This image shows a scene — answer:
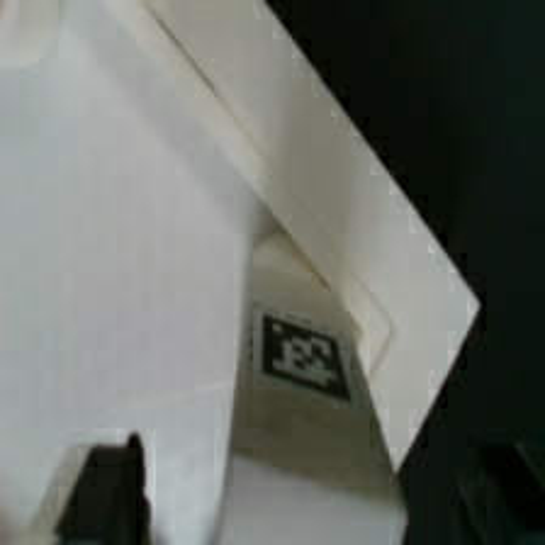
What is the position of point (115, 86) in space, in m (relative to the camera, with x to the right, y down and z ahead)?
(-0.060, -0.038, 0.143)

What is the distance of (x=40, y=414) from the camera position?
0.534 feet

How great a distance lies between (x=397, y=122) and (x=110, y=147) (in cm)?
11.0

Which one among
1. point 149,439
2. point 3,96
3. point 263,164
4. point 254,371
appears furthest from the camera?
point 149,439

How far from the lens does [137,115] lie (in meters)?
0.14

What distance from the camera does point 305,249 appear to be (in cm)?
12.7

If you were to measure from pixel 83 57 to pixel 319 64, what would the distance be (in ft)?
0.28

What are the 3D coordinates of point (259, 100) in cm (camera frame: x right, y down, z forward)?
(-0.5, -2.9, 11.7)

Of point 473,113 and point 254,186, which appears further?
point 473,113

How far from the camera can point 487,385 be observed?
165 millimetres

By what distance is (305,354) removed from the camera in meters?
0.09

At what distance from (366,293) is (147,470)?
0.343ft

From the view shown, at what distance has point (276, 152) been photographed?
120 millimetres

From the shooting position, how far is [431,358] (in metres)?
0.13

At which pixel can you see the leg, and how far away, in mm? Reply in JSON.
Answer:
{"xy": [307, 366], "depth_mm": 90}

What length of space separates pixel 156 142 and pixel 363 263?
8.1 centimetres

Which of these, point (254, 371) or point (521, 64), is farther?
point (521, 64)

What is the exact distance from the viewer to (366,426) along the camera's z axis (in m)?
0.08
